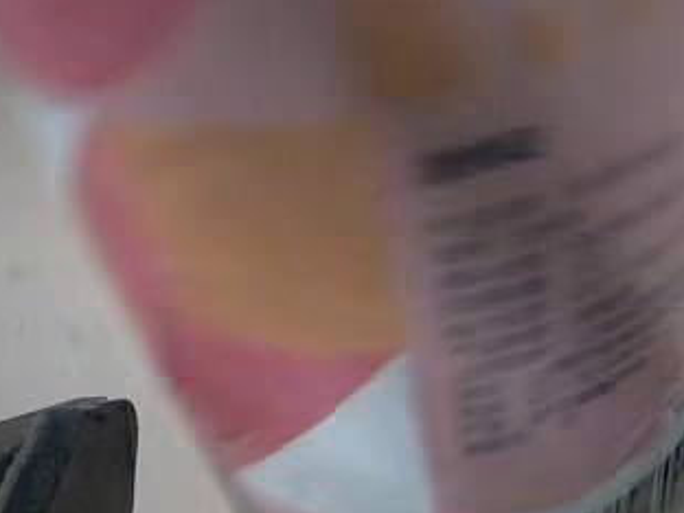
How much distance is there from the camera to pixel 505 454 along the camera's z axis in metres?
0.073

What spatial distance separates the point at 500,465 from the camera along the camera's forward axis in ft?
0.241

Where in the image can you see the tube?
(446, 253)

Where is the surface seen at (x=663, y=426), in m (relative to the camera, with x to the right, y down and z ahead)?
(0.031, 0.016, 0.080)

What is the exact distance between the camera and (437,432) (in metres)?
0.071

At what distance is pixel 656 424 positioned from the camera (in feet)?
0.261

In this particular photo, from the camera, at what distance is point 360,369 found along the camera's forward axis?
0.071 meters

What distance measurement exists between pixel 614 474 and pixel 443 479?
17 millimetres

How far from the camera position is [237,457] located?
0.276 feet

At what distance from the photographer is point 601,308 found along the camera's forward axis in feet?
0.238

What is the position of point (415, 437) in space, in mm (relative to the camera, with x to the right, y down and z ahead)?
(6, 15, 72)

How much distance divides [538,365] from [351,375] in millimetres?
15

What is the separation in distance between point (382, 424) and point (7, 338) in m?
0.127

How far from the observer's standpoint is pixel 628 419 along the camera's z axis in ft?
0.251
